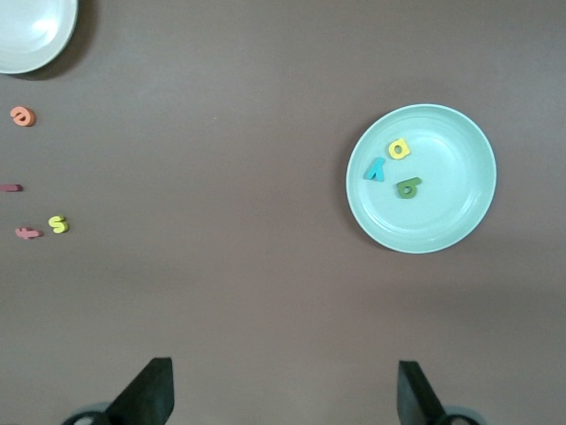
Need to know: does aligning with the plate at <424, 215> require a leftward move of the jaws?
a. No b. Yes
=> a. No
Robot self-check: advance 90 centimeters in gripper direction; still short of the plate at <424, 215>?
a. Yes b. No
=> b. No
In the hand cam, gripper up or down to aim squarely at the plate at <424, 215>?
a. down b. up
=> b. up
